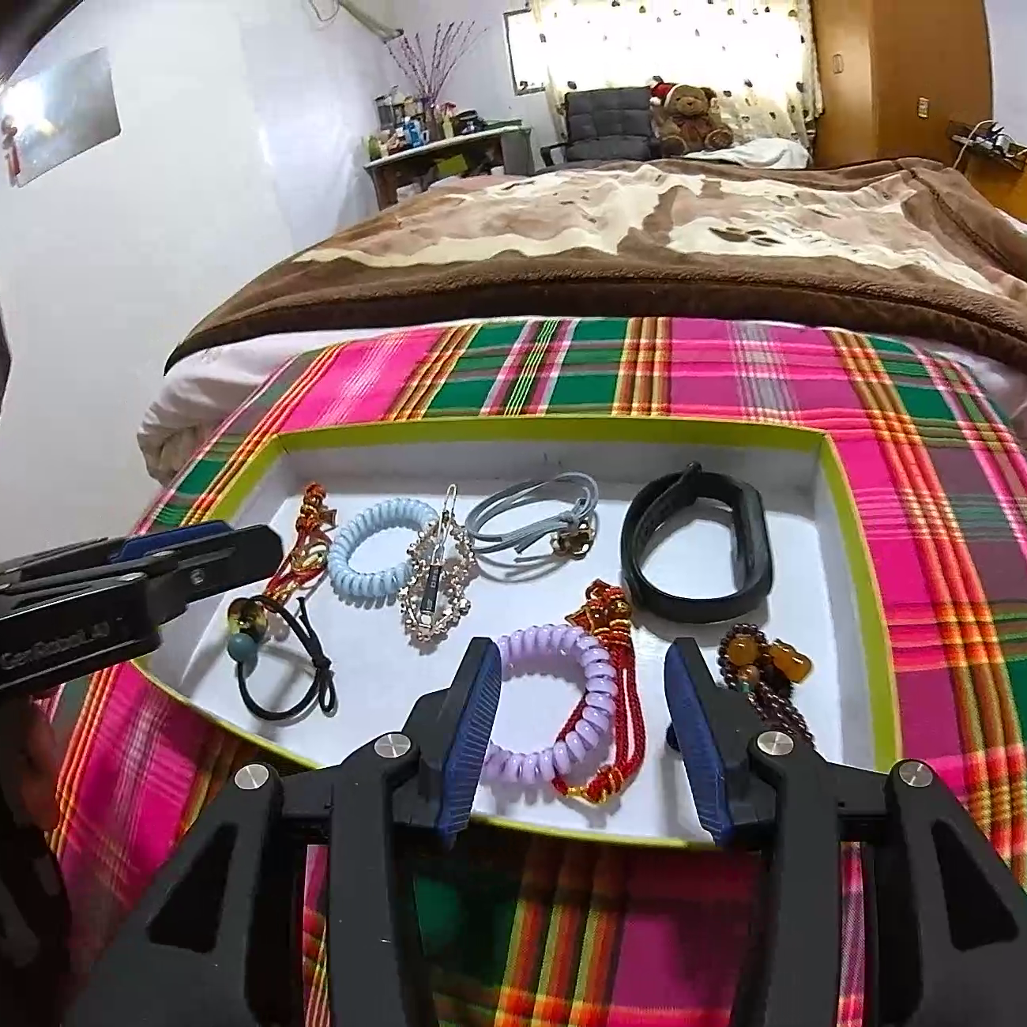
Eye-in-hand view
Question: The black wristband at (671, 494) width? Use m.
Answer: Looks like 0.052m.

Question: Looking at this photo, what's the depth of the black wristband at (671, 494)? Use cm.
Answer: The black wristband at (671, 494) sits about 18.5cm away.

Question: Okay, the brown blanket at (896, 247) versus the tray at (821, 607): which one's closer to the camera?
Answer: Looks like the tray.

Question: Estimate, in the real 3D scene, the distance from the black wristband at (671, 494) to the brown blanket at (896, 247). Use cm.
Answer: The distance is about 94.6cm.

